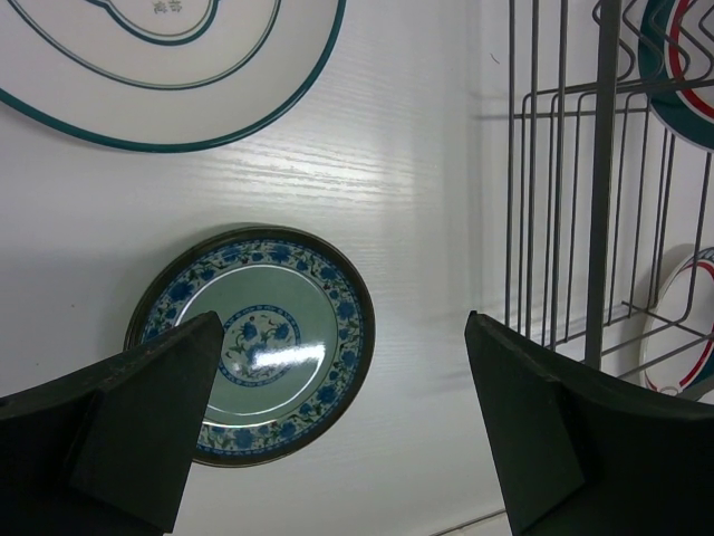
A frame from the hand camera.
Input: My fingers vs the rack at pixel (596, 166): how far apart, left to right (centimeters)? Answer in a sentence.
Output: Measured left/right from the fingertips, the rack at pixel (596, 166) sits 13.6cm right.
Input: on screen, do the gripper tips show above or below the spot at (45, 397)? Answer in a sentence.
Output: In the picture, the gripper tips are above the spot at (45, 397).
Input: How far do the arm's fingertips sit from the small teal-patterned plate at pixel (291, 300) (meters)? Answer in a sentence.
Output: Measured at the fingertips, my distance to the small teal-patterned plate at pixel (291, 300) is 0.132m.
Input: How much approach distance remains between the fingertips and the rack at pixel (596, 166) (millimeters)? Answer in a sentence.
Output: In the gripper's forward direction, the gap from the tips to the rack at pixel (596, 166) measures 111mm.
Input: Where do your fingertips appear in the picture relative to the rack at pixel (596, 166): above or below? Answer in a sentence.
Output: In the picture, the fingertips are below the rack at pixel (596, 166).
